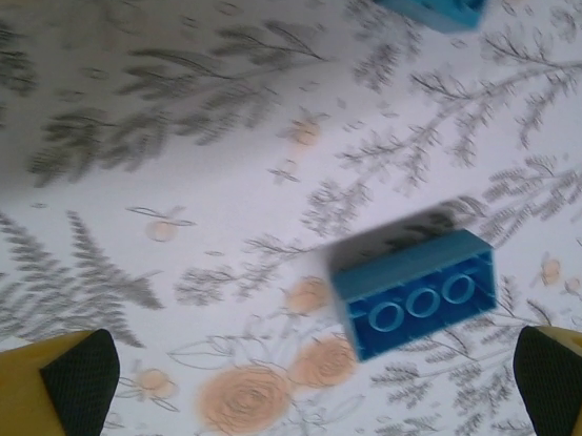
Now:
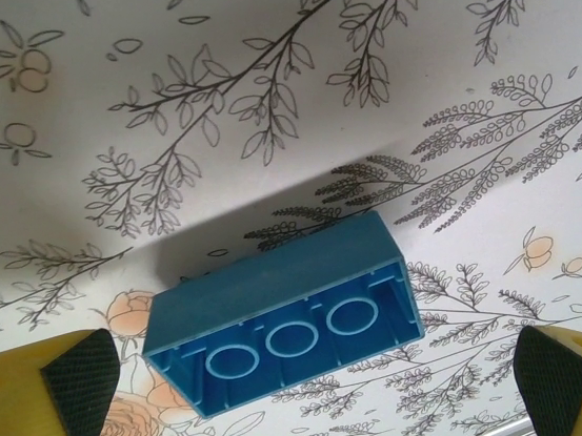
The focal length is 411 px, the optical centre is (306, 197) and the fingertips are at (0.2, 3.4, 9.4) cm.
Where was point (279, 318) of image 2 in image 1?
[418, 285]
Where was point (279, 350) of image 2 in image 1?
[415, 311]
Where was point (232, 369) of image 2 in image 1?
[385, 323]
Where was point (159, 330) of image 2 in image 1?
[352, 286]
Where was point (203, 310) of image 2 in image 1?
[374, 279]
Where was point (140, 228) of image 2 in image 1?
[330, 231]
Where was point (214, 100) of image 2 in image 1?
[389, 157]
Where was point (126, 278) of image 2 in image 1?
[309, 267]
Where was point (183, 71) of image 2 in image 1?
[379, 140]
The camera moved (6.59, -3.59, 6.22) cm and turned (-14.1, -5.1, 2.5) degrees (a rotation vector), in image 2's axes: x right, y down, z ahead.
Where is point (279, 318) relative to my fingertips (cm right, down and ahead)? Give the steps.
Match in image 1: (418, 285)
Lens distortion: small
Corrected for the turn = (418, 285) rotated by (14.1, 5.1, -2.5) degrees = (457, 178)
Shift in x = 457 - 279 = 178 px
Pixels from centre = 457 - 306 = 151 px
Depth = (focal length * move right - pixels from centre * move ahead) / shift = (411 * 6.59 - 151 * 6.22) / 178 = (2708.49 - 939.22) / 178 = 1769.27 / 178 = 9.9 cm
Right of the camera = (x - centre x) * depth / focal length = (279 - 306) * 9.9 / 411 = -0.7 cm
Down from the camera = (y - centre y) * depth / focal length = (318 - 197) * 9.9 / 411 = 2.9 cm
From the fingertips = (right, down, depth) - fingertips = (-0.7, 2.9, 9.9) - (0.2, 3.4, 9.4) = (-0.9, -0.5, 0.5) cm
Would closing now pinch that exact spot? maybe
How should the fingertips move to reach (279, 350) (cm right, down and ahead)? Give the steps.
Match in image 1: (415, 311)
Lens distortion: small
Corrected for the turn = (415, 311) rotated by (14.1, 5.1, -2.5) degrees = (453, 203)
Shift in x = 453 - 279 = 174 px
Pixels from centre = 453 - 306 = 147 px
Depth = (focal length * move right - pixels from centre * move ahead) / shift = (411 * 6.59 - 147 * 6.22) / 174 = (2708.49 - 914.34) / 174 = 1794.15 / 174 = 10.3 cm
Right of the camera = (x - centre x) * depth / focal length = (279 - 306) * 10.3 / 411 = -0.7 cm
Down from the camera = (y - centre y) * depth / focal length = (350 - 197) * 10.3 / 411 = 3.8 cm
From the fingertips = (right, down, depth) - fingertips = (-0.7, 3.8, 10.3) - (0.2, 3.4, 9.4) = (-0.9, 0.4, 0.9) cm
Would closing now pinch that exact spot? maybe
